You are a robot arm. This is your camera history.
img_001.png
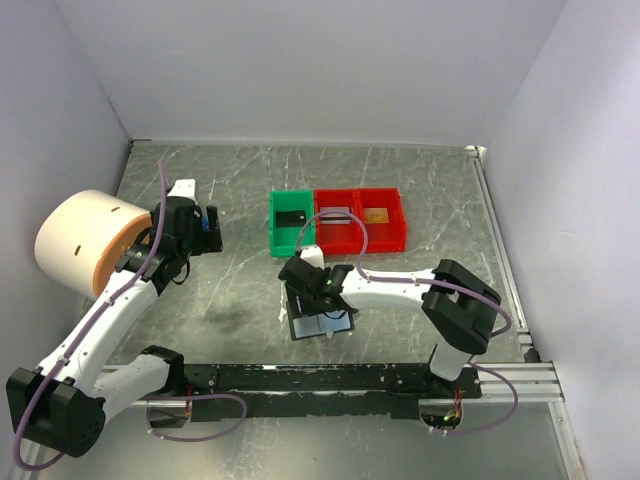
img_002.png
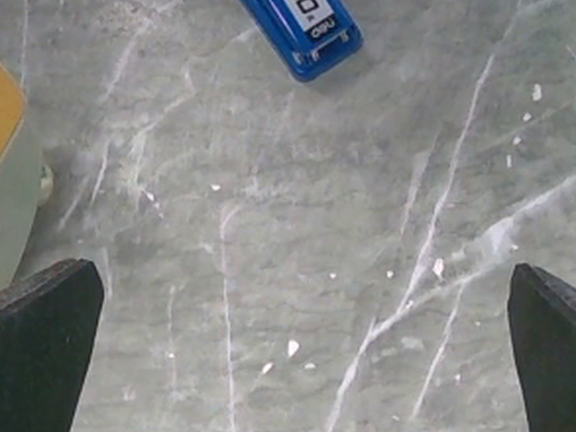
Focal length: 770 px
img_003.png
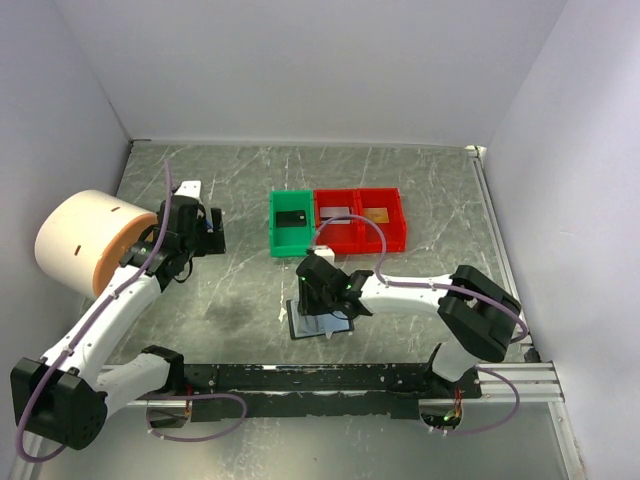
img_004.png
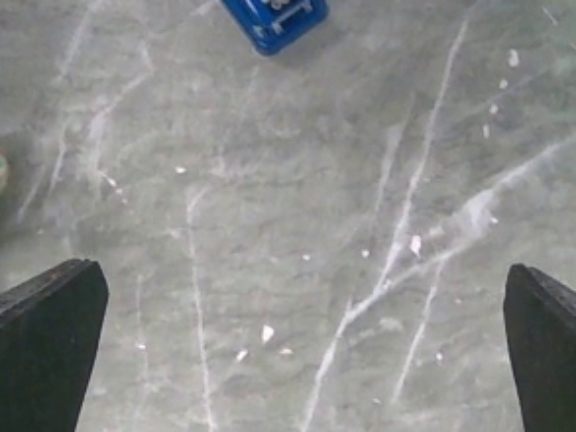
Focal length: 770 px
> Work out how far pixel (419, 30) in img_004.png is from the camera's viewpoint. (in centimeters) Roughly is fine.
30
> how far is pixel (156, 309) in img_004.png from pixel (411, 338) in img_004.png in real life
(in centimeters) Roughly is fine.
10
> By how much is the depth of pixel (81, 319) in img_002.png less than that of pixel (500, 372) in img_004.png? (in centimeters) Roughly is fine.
16
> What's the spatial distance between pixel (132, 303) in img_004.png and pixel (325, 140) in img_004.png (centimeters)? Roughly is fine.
10
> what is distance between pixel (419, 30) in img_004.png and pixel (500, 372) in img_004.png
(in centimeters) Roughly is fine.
14
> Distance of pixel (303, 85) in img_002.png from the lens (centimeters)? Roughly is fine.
32
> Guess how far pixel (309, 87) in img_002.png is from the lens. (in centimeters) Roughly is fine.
32
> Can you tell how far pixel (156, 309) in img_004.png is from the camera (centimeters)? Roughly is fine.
30
